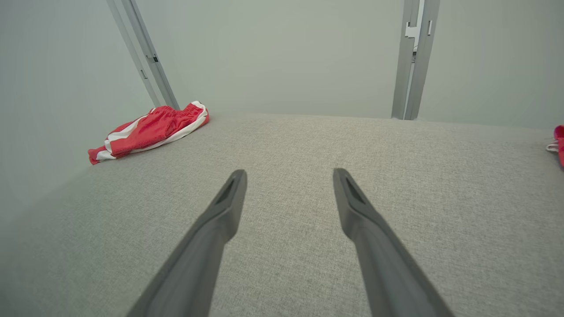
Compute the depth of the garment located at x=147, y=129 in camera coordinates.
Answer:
Looking through the camera, the garment located at x=147, y=129 is about 17.3 inches away.
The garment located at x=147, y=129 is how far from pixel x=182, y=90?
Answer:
Measured point to point, pixel x=182, y=90 and the garment located at x=147, y=129 are 25.9 inches apart.
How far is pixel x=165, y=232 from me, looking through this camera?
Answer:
The camera sees pixel x=165, y=232 at a depth of 10.0 inches.
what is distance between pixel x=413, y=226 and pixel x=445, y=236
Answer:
The straight-line distance between pixel x=413, y=226 and pixel x=445, y=236 is 1.0 inches.
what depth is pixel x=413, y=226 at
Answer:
The z-distance from the camera to pixel x=413, y=226 is 8.0 inches.
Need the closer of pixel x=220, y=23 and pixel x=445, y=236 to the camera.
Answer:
Pixel x=220, y=23 and pixel x=445, y=236 differ in depth, and the closer of them is pixel x=445, y=236.
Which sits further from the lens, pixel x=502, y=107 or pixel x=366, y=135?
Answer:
Of pixel x=366, y=135 and pixel x=502, y=107, the one farther from the camera is pixel x=502, y=107.
